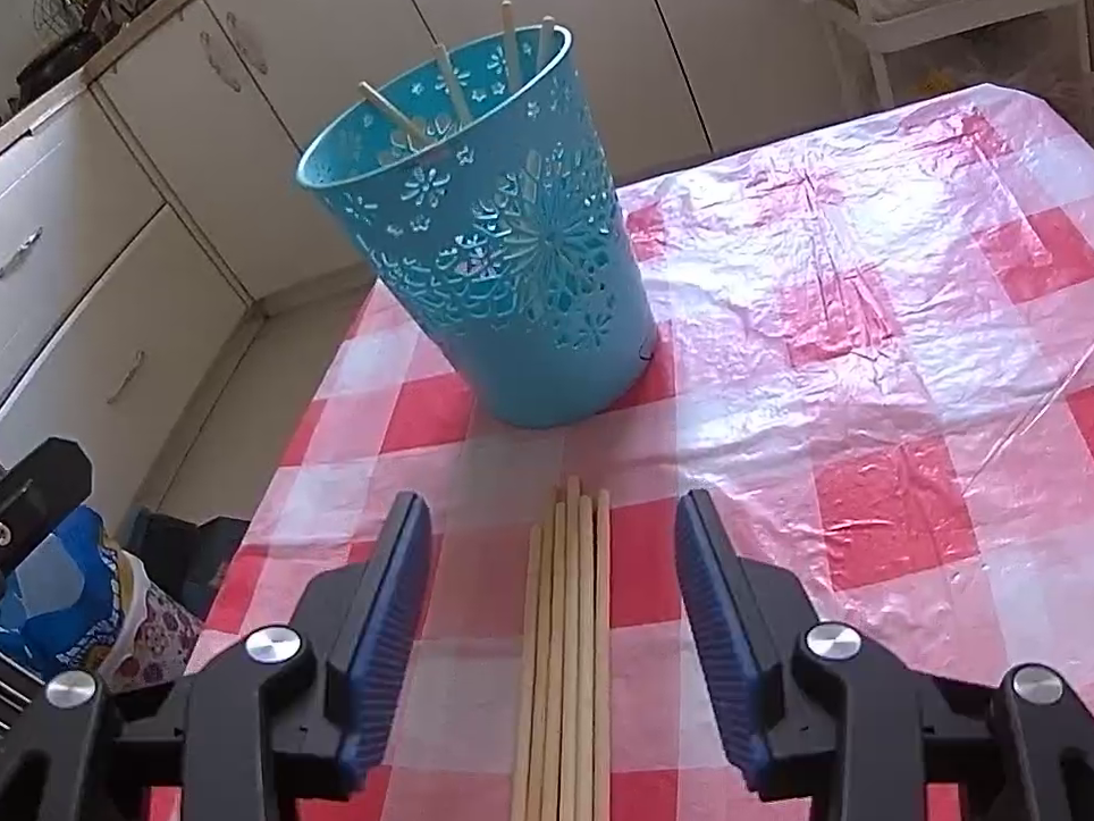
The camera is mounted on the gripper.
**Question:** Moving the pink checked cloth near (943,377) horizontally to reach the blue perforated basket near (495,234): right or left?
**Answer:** Left.

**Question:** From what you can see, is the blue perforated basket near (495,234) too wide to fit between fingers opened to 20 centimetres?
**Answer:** Nope.

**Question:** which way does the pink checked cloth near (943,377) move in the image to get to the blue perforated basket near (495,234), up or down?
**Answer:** Up.

